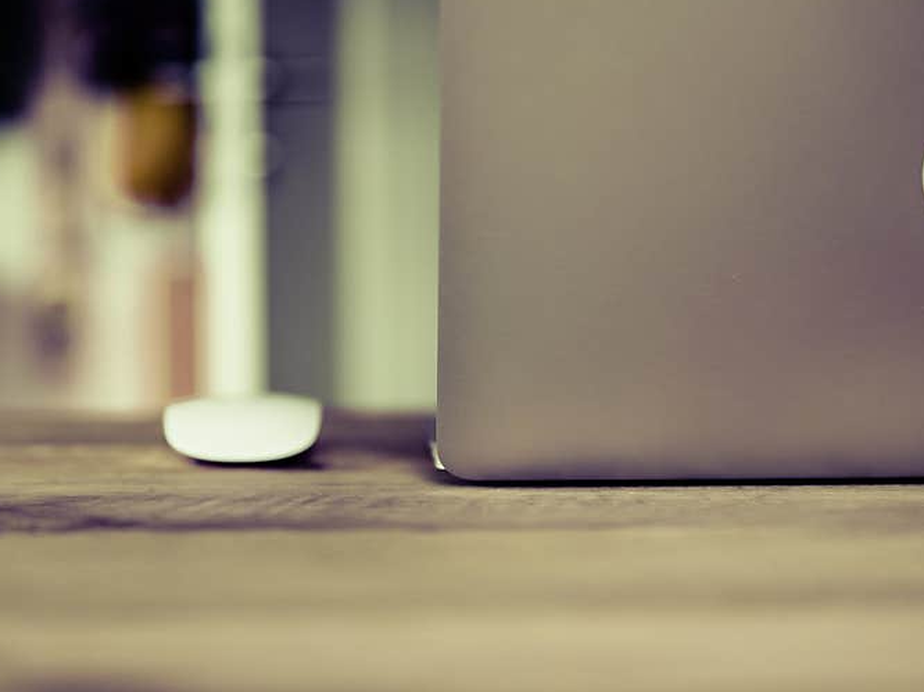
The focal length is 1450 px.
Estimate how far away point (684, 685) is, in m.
0.941
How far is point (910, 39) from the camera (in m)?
1.037
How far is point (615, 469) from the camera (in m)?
1.050
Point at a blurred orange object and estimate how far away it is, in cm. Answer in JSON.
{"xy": [156, 144], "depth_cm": 228.1}
